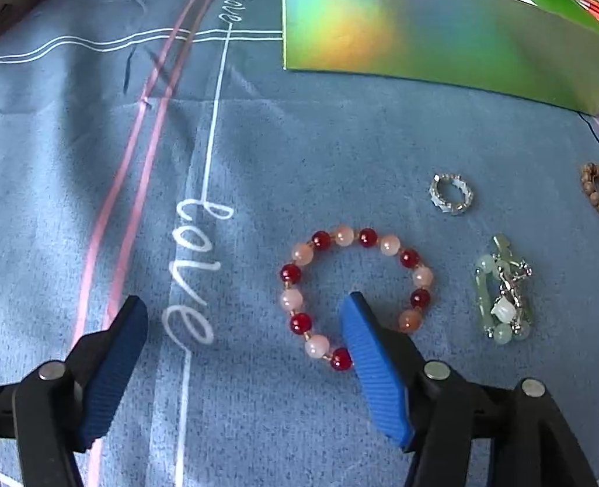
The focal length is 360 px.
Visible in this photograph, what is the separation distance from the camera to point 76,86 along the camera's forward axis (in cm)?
19.9

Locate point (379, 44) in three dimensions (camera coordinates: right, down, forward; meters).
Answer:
(0.053, -0.118, 0.190)

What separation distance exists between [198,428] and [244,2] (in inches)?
13.16

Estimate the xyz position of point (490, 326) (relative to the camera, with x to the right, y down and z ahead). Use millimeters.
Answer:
(76, 33, 125)

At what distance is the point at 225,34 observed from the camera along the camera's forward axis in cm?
24.0

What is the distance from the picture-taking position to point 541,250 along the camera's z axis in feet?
0.490

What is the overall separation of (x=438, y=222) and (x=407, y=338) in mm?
76

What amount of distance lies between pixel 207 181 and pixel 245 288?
0.187ft

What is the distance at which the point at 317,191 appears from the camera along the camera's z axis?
0.160 meters

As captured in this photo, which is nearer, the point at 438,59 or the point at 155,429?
the point at 155,429

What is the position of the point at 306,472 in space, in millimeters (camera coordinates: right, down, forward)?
(5, 75, 101)

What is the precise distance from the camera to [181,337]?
0.400 ft

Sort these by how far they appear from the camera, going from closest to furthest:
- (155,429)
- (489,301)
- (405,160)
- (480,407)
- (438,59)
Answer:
(480,407)
(155,429)
(489,301)
(405,160)
(438,59)

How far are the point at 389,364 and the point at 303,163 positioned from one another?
110mm

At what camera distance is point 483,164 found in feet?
0.580

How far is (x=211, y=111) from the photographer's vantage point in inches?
7.38

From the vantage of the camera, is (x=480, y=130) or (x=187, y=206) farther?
(x=480, y=130)

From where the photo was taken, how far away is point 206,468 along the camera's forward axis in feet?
0.324

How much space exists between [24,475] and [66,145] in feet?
0.606

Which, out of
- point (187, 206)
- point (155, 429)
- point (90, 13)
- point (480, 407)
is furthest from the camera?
point (90, 13)

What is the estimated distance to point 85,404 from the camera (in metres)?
0.063

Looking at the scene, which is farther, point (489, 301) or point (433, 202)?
point (433, 202)

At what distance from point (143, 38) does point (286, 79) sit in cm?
13.7
